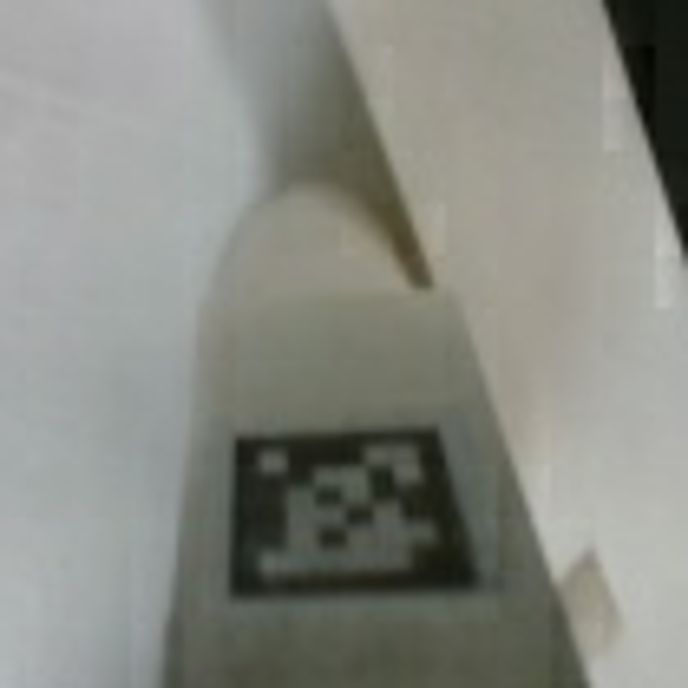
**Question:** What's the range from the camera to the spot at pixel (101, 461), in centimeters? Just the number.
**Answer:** 15.8

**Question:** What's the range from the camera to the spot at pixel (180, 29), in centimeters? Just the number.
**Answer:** 14.9

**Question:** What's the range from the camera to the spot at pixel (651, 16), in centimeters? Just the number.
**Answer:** 15.6

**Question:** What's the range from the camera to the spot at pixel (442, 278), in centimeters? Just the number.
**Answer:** 13.2

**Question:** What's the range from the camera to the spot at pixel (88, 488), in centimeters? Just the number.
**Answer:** 15.8

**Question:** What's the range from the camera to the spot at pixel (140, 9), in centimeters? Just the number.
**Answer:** 14.8

